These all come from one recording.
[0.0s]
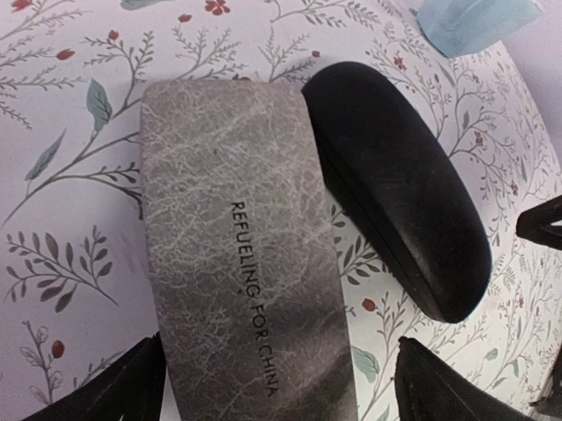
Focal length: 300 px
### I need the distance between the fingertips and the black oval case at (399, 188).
8.7 cm

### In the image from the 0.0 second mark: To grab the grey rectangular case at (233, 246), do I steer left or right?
Left

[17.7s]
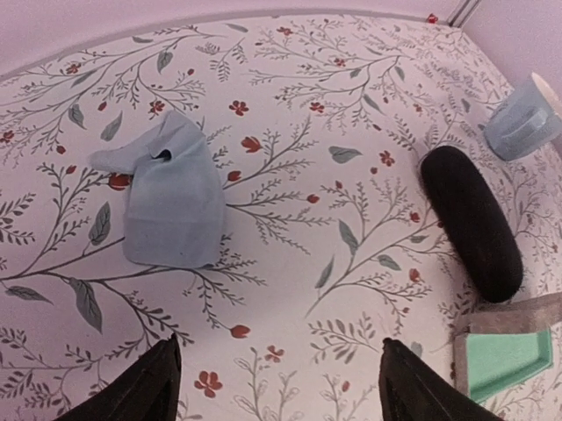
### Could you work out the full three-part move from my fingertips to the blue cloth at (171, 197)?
7.4 cm to the left, then 0.8 cm up, then 11.7 cm forward

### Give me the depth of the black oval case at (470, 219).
22.2 cm

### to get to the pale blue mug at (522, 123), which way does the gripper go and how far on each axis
27.5 cm to the right, then 6.4 cm up, then 20.6 cm forward

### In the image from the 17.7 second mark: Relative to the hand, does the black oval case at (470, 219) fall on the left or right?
Right

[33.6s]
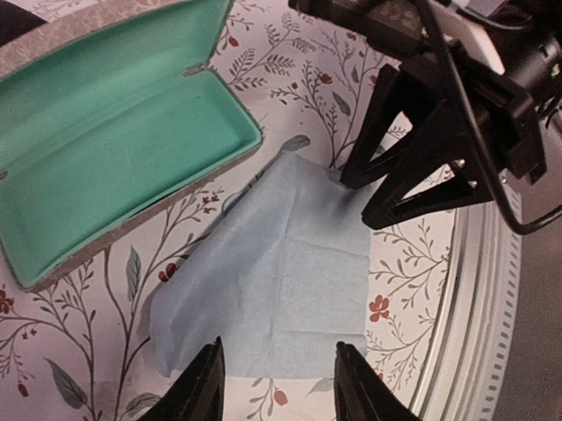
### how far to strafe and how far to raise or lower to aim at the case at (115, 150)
9.5 cm to the left, then 5.0 cm up

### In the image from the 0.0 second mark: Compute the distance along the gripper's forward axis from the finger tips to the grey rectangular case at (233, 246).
1.6 cm

